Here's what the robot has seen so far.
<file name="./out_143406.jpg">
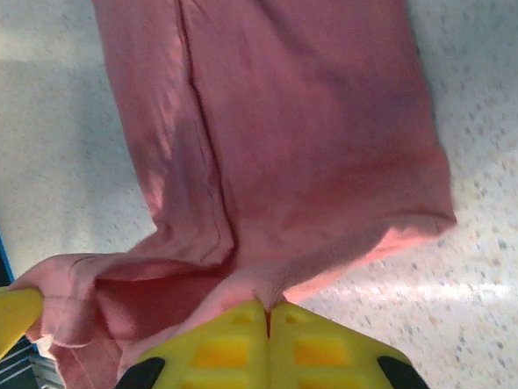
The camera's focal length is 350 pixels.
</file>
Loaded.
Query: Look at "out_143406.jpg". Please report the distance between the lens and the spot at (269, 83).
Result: 22.3 centimeters.
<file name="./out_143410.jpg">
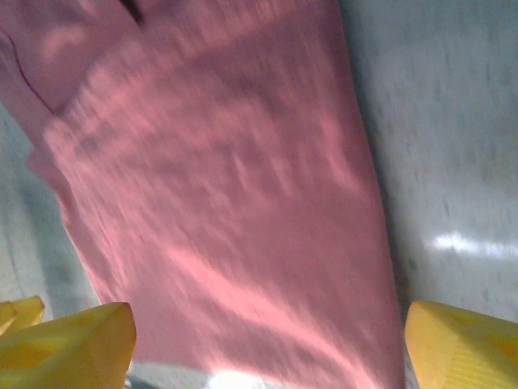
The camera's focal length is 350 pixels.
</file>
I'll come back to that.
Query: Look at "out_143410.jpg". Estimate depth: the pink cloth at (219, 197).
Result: 17.9 centimeters.
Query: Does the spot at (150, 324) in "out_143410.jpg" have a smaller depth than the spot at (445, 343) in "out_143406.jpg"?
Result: No.
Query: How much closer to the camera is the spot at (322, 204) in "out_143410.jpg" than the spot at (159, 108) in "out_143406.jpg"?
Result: 14.1 centimeters.
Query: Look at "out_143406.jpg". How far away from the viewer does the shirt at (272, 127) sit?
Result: 23.0 centimeters.
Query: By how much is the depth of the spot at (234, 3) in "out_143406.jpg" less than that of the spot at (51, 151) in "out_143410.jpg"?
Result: 3.8 centimeters.
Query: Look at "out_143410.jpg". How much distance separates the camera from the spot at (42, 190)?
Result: 34.6 centimeters.
